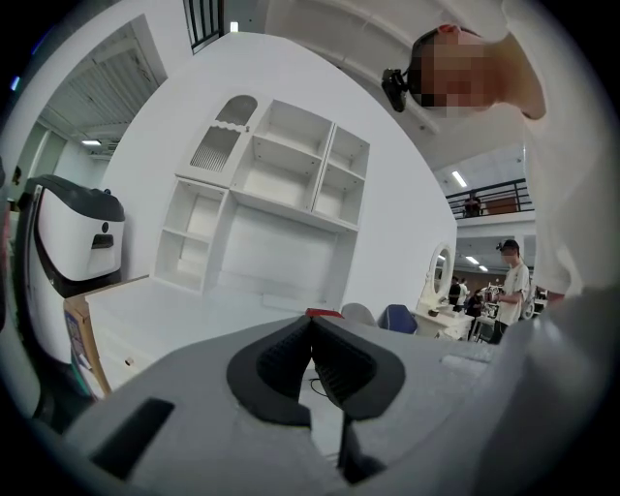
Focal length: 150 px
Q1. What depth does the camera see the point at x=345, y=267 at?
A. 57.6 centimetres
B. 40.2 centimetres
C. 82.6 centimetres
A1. C.

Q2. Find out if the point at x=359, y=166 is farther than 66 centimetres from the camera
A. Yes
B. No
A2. A.

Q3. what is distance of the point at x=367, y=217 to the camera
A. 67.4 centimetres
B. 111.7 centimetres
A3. B.

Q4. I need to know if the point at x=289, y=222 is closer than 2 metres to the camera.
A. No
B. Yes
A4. B.

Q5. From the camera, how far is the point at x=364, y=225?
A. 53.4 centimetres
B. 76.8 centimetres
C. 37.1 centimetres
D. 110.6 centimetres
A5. D.

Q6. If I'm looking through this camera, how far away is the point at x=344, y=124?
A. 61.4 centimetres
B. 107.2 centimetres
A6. B.

